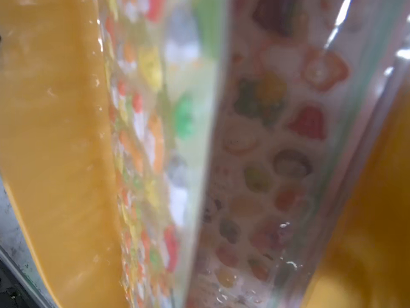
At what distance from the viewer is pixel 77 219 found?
0.533ft

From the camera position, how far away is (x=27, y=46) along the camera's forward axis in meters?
0.118

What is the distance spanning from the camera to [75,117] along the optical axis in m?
0.147

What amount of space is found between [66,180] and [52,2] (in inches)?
3.22

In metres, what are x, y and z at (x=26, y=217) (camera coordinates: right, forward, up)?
(-0.096, 0.137, -0.031)

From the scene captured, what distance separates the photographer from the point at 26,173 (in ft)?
0.432

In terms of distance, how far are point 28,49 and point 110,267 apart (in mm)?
139

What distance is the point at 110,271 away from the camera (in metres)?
0.190

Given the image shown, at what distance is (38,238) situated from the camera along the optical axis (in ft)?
0.475

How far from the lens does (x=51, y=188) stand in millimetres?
145

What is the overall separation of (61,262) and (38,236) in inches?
1.02

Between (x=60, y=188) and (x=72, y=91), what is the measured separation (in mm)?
50

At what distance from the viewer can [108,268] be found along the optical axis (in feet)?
0.620

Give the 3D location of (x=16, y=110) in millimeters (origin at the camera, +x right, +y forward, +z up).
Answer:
(-87, 121, 19)

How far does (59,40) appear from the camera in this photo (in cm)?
13.0

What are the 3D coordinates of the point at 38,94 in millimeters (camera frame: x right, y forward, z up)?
(-80, 128, 27)

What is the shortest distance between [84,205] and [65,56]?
80 millimetres
